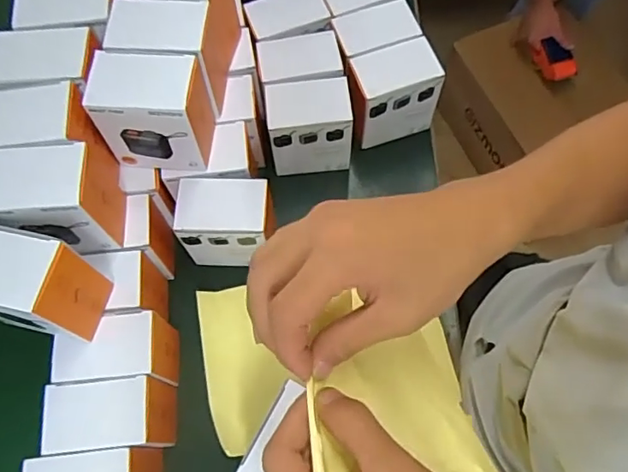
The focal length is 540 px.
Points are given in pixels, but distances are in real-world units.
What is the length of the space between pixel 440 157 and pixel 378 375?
4.572 feet

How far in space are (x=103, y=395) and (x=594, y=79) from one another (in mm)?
1629

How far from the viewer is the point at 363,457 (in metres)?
0.253

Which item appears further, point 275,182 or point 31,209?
point 275,182

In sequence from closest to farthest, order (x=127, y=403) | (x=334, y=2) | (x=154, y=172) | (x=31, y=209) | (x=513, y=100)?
(x=31, y=209), (x=127, y=403), (x=154, y=172), (x=334, y=2), (x=513, y=100)

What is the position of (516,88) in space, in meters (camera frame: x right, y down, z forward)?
(0.588, -0.428, 1.580)

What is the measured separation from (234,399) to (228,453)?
0.058 meters

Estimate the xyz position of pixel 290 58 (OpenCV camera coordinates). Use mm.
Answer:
(-28, -212, 645)

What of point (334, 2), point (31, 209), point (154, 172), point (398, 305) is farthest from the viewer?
point (334, 2)

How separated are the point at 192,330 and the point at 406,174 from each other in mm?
346

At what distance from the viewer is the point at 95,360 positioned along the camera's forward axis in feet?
1.698

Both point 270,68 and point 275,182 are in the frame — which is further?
point 275,182

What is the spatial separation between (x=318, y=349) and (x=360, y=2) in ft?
1.753

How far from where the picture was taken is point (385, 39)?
2.156 ft

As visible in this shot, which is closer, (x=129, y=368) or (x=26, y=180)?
(x=26, y=180)

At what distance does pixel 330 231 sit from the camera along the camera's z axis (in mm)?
255

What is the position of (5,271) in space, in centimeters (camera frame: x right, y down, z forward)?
(-25.2, 2.9, 43.5)

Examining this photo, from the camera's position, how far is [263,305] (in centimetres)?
27.5

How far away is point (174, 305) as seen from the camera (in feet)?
2.185

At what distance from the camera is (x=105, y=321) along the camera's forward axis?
53.0 centimetres

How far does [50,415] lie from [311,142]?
398 mm

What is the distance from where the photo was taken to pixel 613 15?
4.937 ft

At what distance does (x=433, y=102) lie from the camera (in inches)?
26.70
